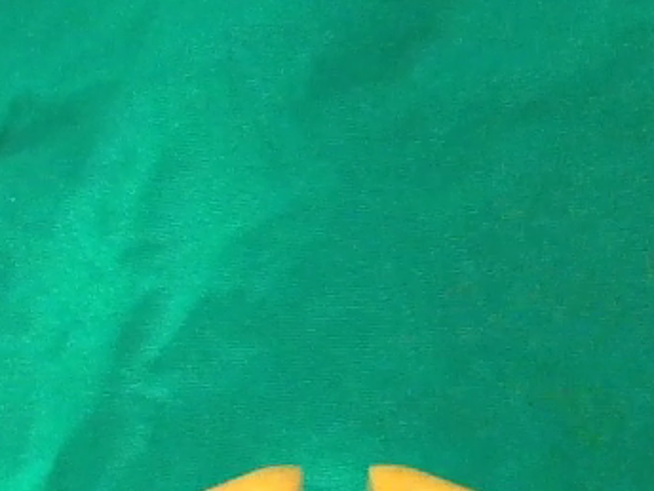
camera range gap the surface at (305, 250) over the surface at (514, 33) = 2.4cm.
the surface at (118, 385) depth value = 19.1cm.
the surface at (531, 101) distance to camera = 13.8cm.
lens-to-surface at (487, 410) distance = 14.4cm.
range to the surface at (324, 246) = 16.1cm.
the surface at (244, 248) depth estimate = 17.1cm.
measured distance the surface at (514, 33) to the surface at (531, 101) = 1.3cm.
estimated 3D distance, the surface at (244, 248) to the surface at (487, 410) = 6.4cm.
